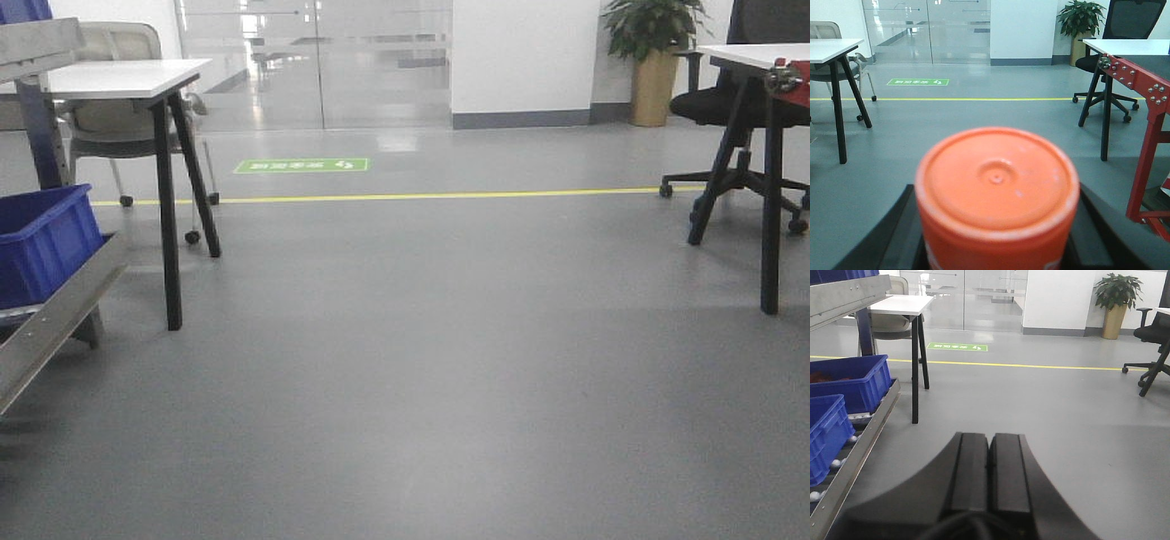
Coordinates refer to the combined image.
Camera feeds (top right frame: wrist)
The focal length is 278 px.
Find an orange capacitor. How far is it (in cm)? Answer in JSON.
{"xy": [997, 185], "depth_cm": 7.6}
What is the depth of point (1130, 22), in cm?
269.0
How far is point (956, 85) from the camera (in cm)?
350.8
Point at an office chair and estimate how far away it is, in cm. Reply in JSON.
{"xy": [1125, 22], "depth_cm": 272.1}
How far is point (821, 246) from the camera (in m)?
1.323
